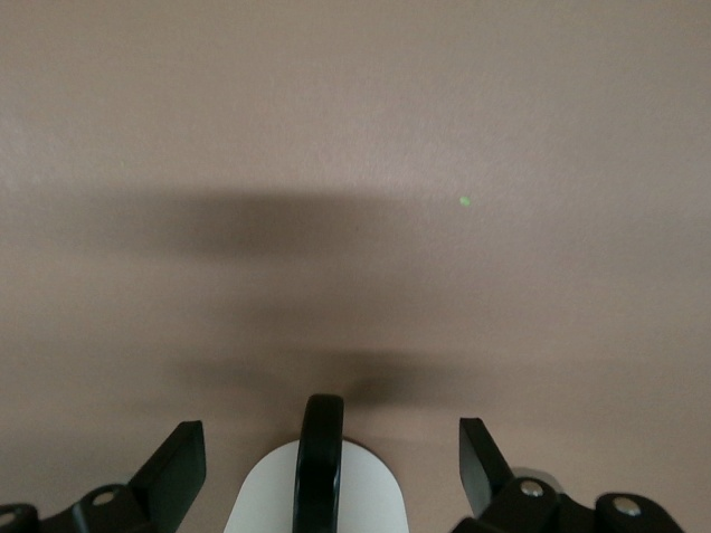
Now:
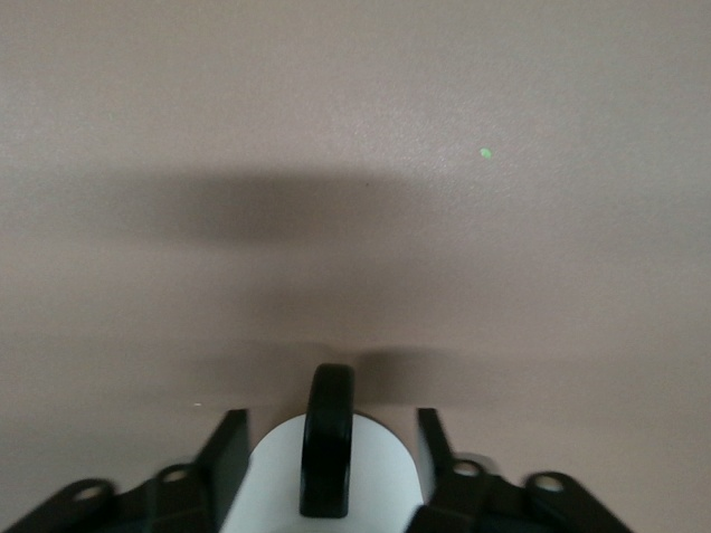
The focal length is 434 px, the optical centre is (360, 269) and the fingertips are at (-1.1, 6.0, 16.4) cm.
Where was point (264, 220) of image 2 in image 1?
[255, 236]
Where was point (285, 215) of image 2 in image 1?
[276, 232]
